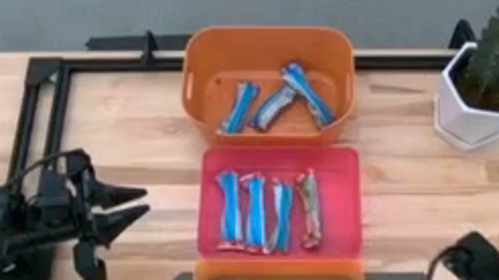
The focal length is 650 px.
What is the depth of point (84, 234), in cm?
83.9
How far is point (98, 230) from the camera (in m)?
0.837
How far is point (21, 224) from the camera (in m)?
0.845
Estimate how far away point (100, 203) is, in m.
0.899
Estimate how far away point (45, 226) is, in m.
0.837
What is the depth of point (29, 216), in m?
0.850
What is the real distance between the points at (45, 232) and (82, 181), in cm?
9.0
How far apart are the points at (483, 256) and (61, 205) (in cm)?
50.8
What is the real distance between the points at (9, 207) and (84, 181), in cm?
11.8
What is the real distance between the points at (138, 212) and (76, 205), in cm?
9.4
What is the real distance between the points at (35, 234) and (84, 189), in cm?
8.9
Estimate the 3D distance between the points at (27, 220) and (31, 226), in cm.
1.0
